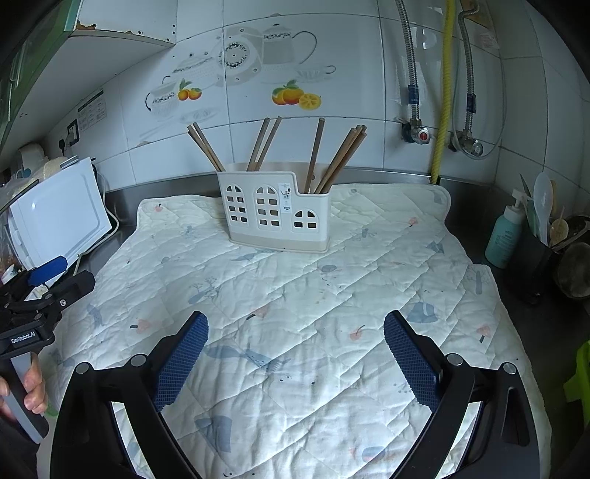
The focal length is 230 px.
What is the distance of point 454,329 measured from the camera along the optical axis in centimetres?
22.5

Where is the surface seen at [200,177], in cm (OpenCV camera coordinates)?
(-21.9, -17.4, 48.3)

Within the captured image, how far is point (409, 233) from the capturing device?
42.2 cm

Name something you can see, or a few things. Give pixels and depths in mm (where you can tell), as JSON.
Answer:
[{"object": "white appliance", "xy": [59, 209]}, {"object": "teal bottle", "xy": [503, 236]}, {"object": "quilted mat", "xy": [295, 294], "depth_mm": 308}, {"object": "cream utensil holder", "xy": [276, 213], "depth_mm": 366}]

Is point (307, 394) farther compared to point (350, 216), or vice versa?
point (350, 216)

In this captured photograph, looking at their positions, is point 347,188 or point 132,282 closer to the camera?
point 132,282

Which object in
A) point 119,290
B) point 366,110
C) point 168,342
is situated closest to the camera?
point 168,342

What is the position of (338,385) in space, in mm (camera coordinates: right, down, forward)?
(44, 134, 195)

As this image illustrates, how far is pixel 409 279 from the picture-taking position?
1.030ft

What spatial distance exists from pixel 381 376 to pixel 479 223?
1.618 ft

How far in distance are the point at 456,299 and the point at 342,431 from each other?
0.790 feet

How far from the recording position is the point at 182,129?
43.5 centimetres

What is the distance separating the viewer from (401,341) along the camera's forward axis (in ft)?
0.286

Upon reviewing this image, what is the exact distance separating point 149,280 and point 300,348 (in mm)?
288

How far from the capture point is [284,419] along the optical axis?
0.554ft

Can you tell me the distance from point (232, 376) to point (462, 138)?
576 millimetres

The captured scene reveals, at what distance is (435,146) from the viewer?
384 mm

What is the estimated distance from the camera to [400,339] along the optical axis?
8.8 centimetres
